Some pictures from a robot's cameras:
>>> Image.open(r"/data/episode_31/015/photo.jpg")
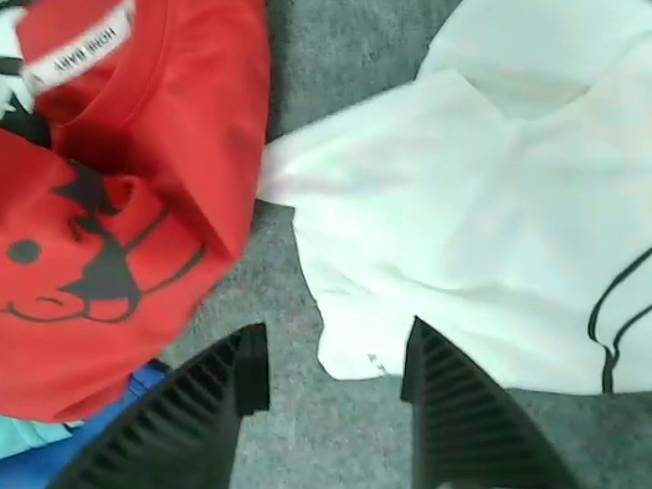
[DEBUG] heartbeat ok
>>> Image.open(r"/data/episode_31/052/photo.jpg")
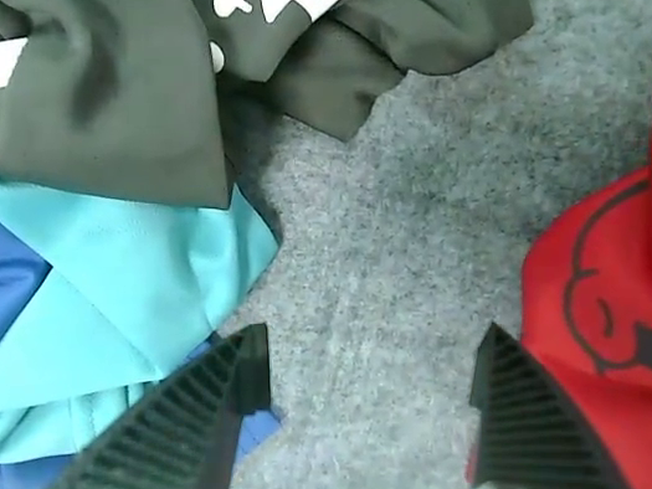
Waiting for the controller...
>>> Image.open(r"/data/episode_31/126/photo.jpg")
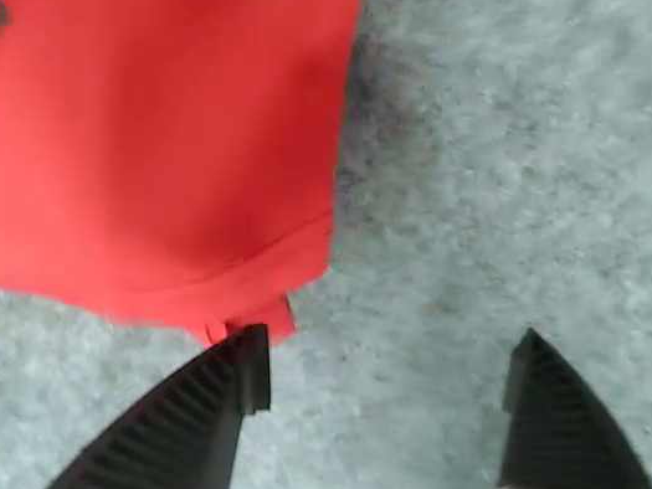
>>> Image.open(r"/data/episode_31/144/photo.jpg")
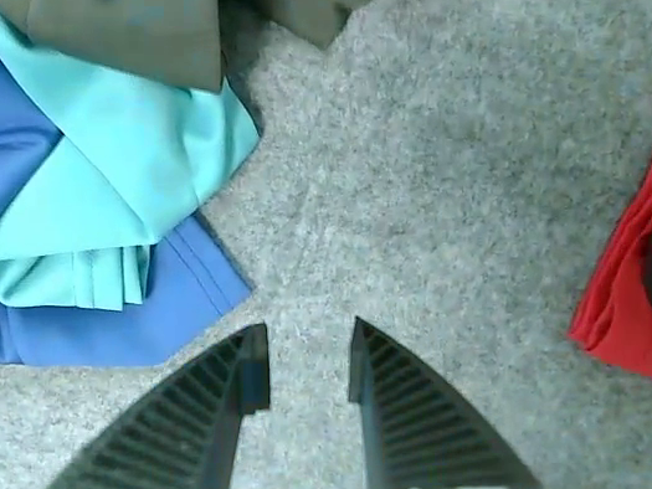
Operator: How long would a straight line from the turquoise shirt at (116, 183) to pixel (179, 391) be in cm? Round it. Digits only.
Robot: 12
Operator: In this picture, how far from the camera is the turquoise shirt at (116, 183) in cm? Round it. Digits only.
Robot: 20
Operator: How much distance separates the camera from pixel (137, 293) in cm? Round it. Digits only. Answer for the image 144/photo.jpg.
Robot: 23
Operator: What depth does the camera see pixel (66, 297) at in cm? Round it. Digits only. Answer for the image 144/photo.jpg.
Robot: 22
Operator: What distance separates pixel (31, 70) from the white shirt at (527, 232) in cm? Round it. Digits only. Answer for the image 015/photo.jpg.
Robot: 22
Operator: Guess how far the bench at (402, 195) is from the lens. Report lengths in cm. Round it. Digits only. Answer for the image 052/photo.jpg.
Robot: 20
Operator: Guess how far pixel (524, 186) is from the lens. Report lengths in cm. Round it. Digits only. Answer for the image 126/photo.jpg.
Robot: 17
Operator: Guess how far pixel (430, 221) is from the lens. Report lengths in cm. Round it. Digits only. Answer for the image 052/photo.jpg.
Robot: 20
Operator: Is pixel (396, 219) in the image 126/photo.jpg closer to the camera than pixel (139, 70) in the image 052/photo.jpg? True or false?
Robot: false
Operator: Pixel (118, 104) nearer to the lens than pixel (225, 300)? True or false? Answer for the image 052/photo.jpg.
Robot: true
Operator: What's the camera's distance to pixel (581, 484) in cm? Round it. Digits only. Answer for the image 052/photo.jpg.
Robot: 8
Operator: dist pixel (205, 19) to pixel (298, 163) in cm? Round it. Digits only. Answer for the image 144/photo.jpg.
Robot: 7
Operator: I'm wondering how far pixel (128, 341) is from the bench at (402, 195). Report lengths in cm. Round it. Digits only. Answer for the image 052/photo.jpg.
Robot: 10
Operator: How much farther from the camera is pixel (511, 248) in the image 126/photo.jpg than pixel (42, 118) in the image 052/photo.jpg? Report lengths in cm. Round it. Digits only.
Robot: 4
